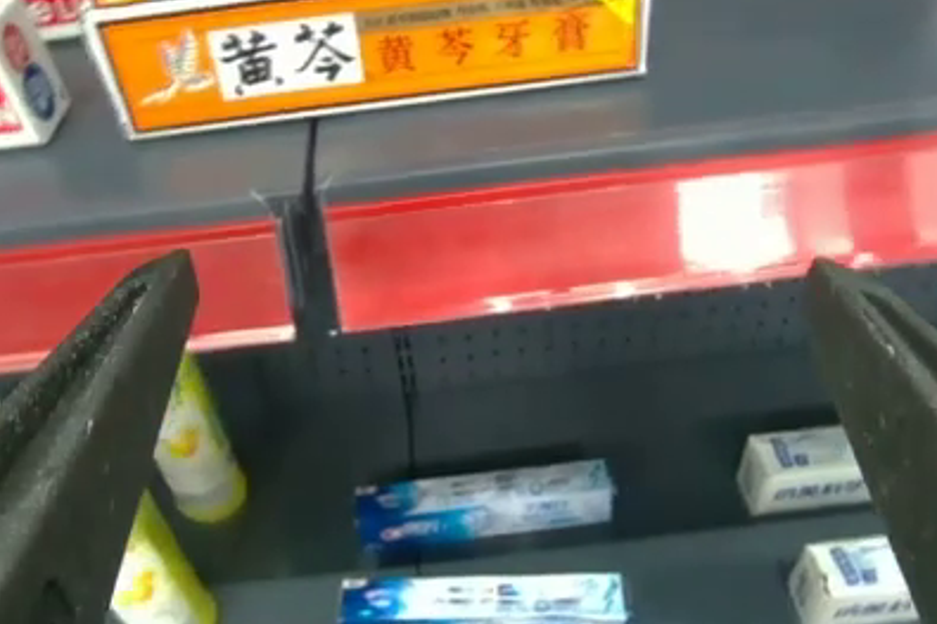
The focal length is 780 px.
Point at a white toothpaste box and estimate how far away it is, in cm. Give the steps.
Position in the image: (798, 473)
Edge pixels: (797, 430), (805, 508)
Span in the image = √((805 − 797)² + (508 − 430)²) = 78 px
Real span ≈ 6.1 cm
Depth = focal length × real span / span in the image = 780 × 6.1 / 78 = 61.0 cm
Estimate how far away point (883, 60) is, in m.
0.278
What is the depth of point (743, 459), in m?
0.639
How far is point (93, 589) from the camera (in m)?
0.092
